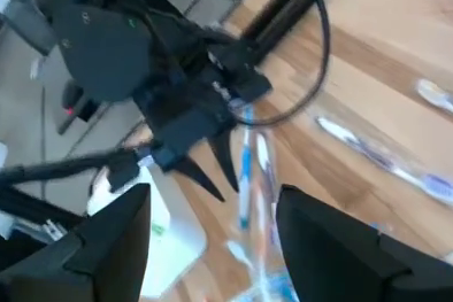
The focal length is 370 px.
Q1. Check the distance from my fingertips to the toothbrush near [430, 184]. Use cm.
A1. It measures 32.1cm.

